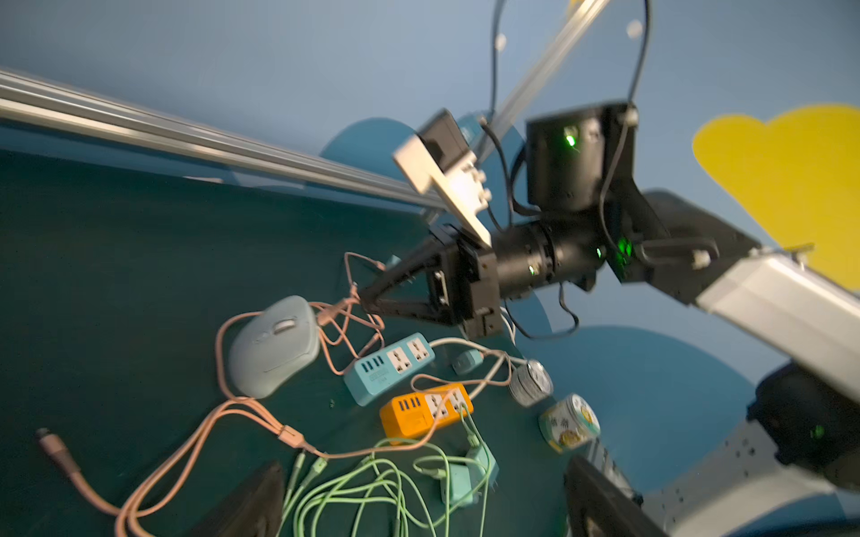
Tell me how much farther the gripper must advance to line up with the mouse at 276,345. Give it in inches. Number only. 5.6
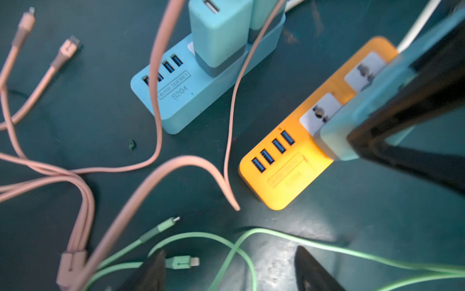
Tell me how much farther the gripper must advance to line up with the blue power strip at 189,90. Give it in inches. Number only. 3.4
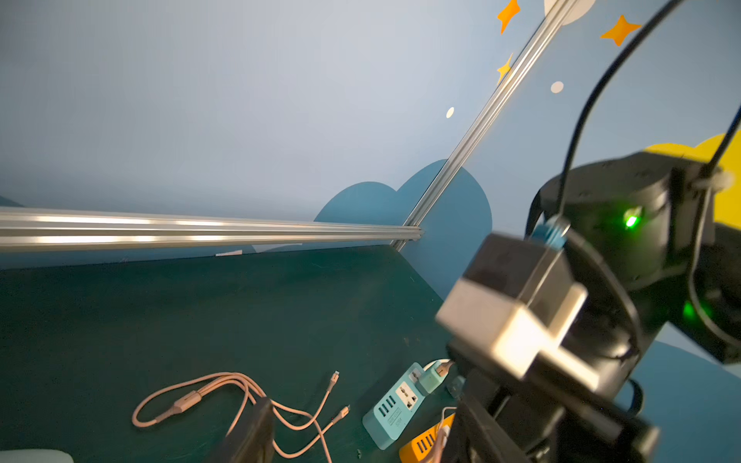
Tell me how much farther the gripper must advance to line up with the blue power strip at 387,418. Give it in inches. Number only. 6.3
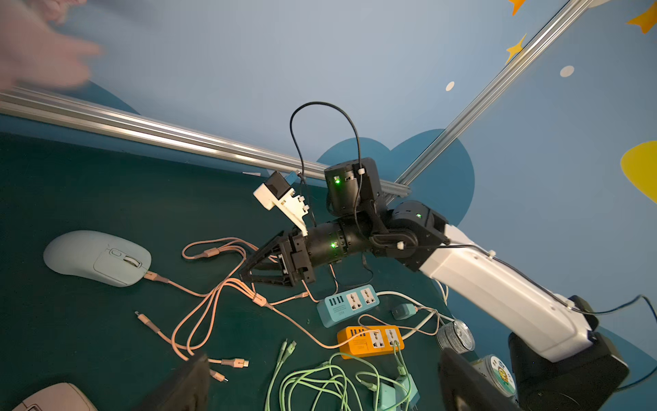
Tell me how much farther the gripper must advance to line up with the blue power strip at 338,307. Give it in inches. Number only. 10.8
